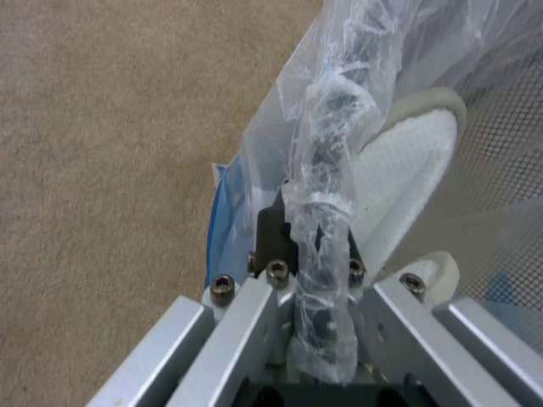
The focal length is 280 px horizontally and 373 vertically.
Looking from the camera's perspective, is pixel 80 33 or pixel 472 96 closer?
pixel 472 96

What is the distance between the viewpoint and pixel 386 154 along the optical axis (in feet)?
0.483

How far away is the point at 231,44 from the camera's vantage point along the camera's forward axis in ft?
1.645

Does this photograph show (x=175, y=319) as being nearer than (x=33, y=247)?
Yes

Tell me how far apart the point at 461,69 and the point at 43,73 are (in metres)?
0.468

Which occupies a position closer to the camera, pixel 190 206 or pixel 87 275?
pixel 87 275

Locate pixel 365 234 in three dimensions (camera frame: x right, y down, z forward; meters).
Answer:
(0.052, 0.012, 0.151)

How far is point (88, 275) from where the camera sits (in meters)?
0.317

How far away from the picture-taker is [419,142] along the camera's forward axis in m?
0.149

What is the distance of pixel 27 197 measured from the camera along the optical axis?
1.037 ft

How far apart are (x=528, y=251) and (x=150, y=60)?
1.574ft

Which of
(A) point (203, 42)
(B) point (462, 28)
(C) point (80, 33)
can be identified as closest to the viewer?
(B) point (462, 28)

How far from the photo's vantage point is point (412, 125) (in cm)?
14.7

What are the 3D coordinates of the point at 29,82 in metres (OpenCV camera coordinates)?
(-0.315, -0.122, 0.352)

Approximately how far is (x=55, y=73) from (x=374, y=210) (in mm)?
434

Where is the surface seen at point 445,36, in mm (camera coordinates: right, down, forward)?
(90, -66, 140)

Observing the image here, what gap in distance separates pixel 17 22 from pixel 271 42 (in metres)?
0.391

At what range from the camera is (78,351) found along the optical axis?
0.966 feet

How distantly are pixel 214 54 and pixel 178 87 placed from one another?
0.289 feet

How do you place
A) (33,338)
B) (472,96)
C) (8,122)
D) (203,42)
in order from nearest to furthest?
(472,96)
(33,338)
(8,122)
(203,42)

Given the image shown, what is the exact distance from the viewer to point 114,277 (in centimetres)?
32.7

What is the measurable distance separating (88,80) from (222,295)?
0.407 meters

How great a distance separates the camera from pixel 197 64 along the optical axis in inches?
18.07
